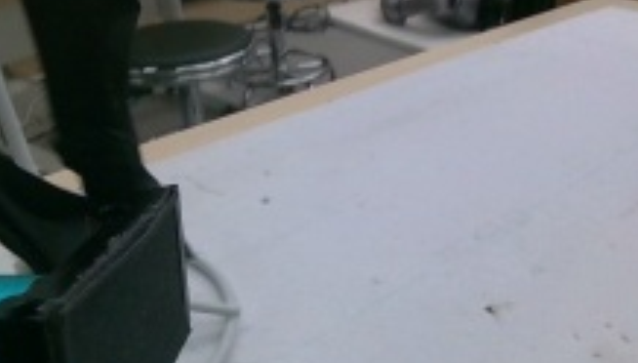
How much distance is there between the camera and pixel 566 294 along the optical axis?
11.78 inches

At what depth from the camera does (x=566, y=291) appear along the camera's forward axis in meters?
0.30

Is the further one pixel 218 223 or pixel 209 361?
pixel 218 223

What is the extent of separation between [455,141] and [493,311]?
182mm

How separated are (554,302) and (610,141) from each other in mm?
188

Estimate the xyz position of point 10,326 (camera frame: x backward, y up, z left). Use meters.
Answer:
(-0.064, -0.014, 0.030)

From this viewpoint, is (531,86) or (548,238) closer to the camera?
(548,238)

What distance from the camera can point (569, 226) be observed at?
13.68 inches

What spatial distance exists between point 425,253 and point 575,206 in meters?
0.10

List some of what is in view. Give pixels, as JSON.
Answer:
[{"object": "black bow tie", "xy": [57, 194]}]

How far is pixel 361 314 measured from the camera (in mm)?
297

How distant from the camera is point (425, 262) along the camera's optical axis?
1.078 feet

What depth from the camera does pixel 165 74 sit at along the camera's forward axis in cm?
127.8

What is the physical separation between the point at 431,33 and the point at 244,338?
96.96 inches

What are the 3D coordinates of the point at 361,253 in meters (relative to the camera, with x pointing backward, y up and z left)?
(-0.339, -0.039, -0.023)

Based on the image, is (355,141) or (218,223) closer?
(218,223)

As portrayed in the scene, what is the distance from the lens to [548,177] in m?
0.40

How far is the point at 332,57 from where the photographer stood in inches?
99.34
